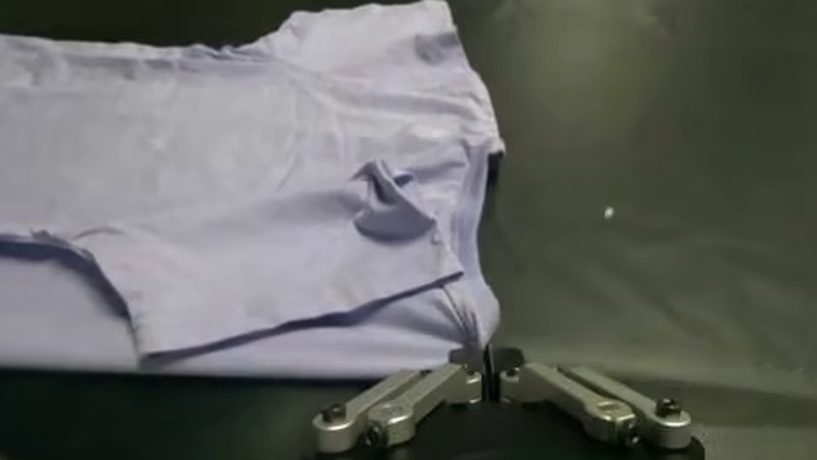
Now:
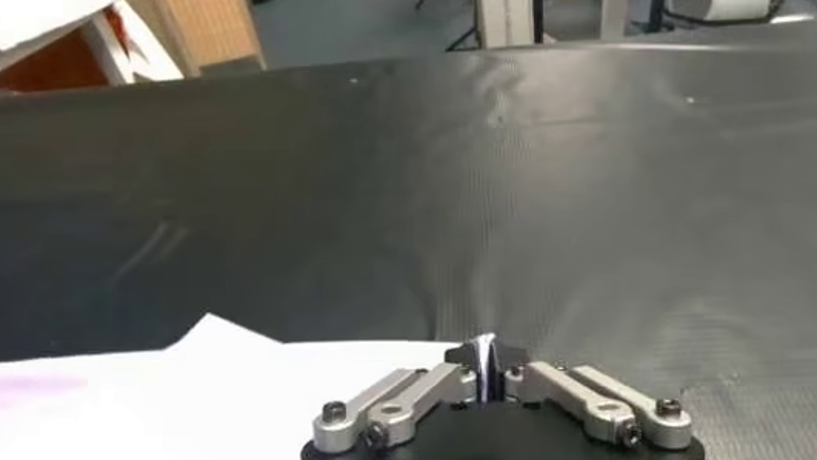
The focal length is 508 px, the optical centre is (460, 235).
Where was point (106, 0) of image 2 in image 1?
out of view
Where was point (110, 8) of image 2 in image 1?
out of view
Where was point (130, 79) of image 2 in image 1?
out of view
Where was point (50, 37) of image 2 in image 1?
out of view
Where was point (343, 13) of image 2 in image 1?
out of view
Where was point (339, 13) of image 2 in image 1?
out of view
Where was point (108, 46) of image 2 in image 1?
out of view
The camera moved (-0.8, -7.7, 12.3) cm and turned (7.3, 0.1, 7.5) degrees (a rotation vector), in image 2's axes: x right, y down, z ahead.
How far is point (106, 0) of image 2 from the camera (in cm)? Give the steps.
Match in image 1: out of view, so can't triangulate
Depth by eye ≈ 96.9 cm
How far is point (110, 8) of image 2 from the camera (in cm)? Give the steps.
Match in image 1: out of view, so can't triangulate
Depth by eye ≈ 101.6 cm
